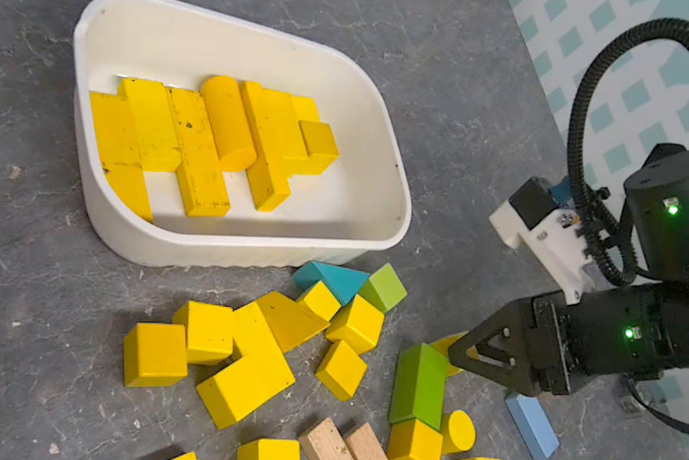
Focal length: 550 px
Operator: Is the pixel column number of the yellow cube located at (154, 342) lower than that of the image's centre column? Format: JSON
Robot: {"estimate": "yes"}
Operator: Cutting the print down the middle and keeping only the left piece, would you still have most of the white tub located at (148, 37)? Format: JSON
Robot: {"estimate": "yes"}
Operator: Sliding the camera sideways to centre the white tub located at (148, 37), which way should it move, right or left? Format: JSON
Robot: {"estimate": "left"}
